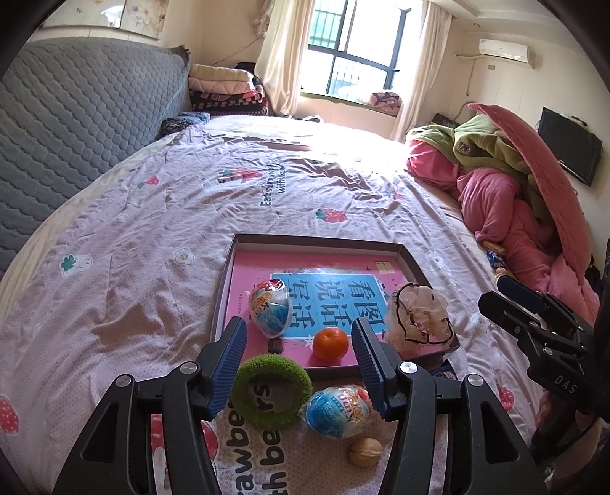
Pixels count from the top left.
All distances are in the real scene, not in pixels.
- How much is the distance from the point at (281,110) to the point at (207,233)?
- 92.2 inches
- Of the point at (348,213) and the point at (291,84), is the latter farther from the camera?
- yes
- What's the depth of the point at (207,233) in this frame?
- 15.3 inches
